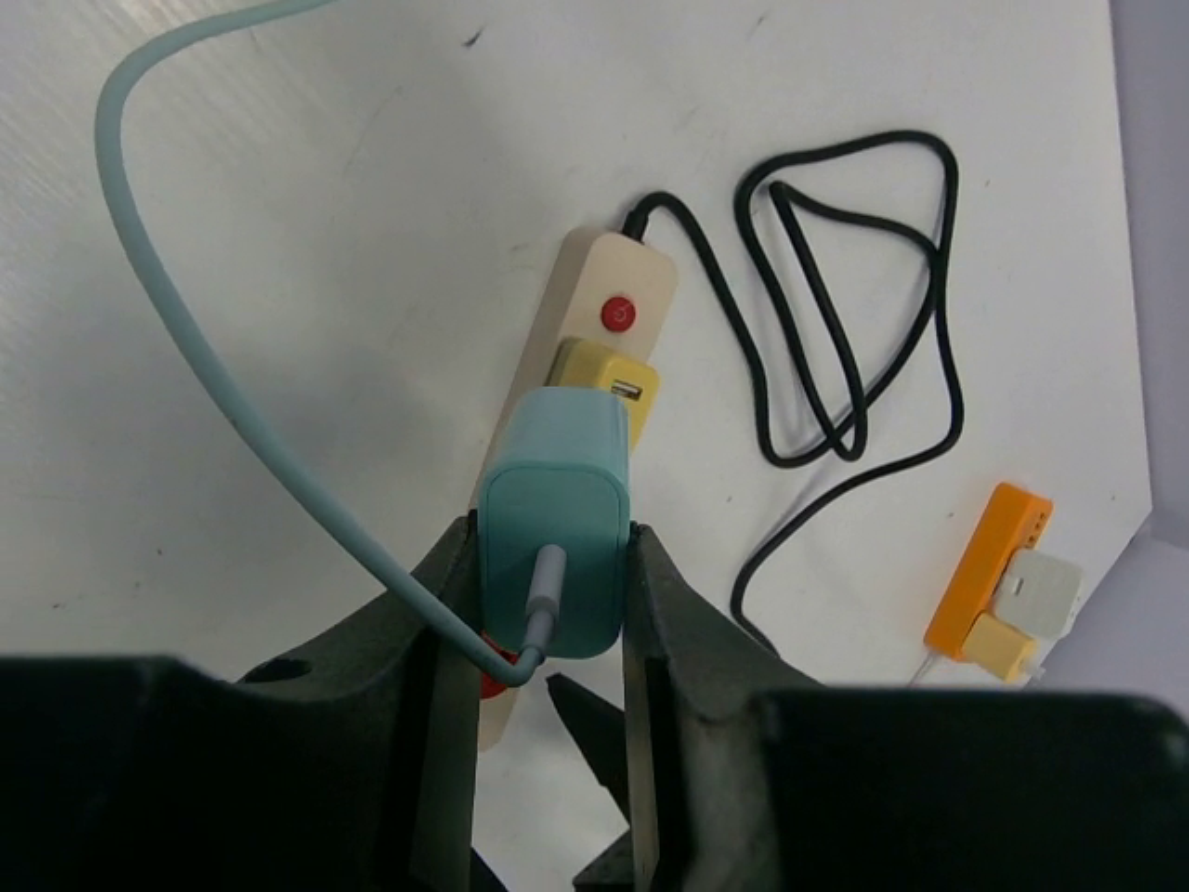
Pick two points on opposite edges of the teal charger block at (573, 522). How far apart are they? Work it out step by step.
Physical size ≈ 2.8 cm
Edges: (478, 522), (628, 522)
Apparent size = 628 - 478 = 150 px
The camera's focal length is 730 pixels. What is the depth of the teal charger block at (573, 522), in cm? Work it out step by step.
Distance = focal length * physical size / apparent size = 730 * 2.8 / 150 = 13.6 cm
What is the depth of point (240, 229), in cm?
25.0
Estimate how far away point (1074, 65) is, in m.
0.474
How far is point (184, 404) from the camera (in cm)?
25.9
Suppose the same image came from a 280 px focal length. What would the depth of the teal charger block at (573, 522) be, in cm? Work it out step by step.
Distance = focal length * physical size / apparent size = 280 * 2.8 / 150 = 5.2 cm
